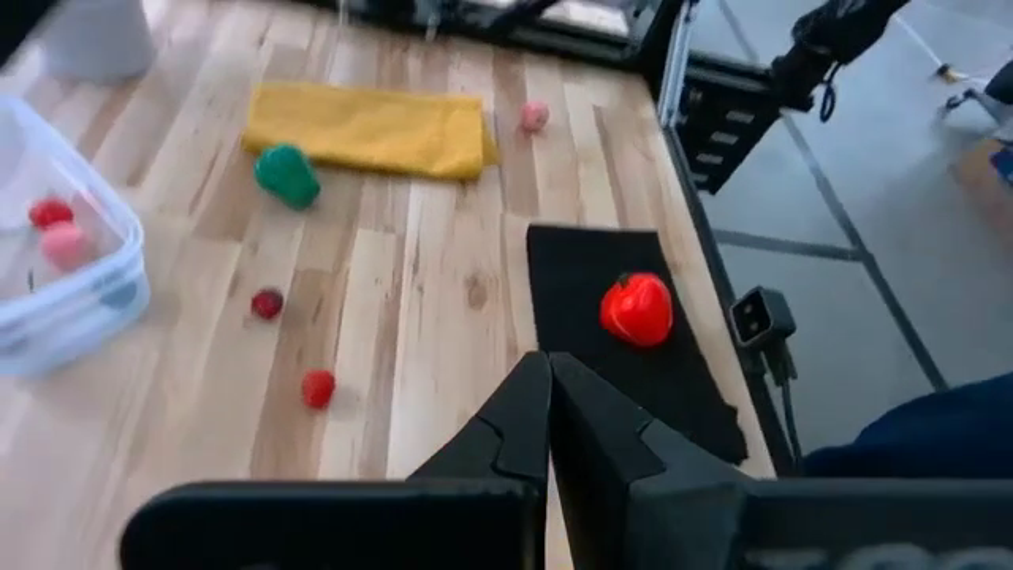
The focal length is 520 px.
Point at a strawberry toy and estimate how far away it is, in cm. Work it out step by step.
Location: (637, 309)
Edges: (599, 310), (673, 310)
Span in pixels = 673 − 599 = 74 px
Real span ≈ 6.2 cm
Depth = focal length × real span / span in pixels = 520 × 6.2 / 74 = 43.6 cm
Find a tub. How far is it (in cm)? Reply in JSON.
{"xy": [114, 295], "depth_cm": 32.0}
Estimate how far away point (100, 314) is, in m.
0.327
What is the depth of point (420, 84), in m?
0.600
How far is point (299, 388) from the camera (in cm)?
36.8
